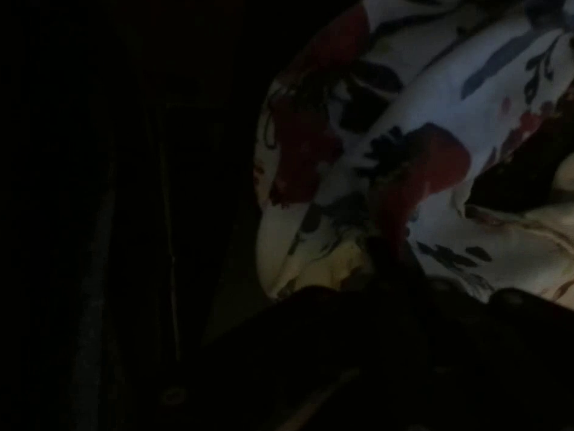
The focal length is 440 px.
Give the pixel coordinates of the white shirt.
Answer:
[432, 163]

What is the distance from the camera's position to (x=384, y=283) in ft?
0.418

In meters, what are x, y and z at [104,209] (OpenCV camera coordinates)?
(-0.098, -0.003, 0.242)

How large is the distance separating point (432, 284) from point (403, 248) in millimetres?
27

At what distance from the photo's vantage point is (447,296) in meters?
0.121

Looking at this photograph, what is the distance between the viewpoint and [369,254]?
0.508 ft

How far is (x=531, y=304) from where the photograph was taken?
0.115m

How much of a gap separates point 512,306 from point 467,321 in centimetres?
2.1

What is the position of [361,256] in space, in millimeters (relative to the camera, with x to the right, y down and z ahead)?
(28, 15, 163)

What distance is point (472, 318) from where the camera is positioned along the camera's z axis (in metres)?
0.104

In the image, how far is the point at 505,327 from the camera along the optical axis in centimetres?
10.0

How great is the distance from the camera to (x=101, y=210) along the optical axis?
242 millimetres

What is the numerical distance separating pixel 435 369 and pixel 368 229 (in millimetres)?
81

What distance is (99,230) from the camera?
0.236m
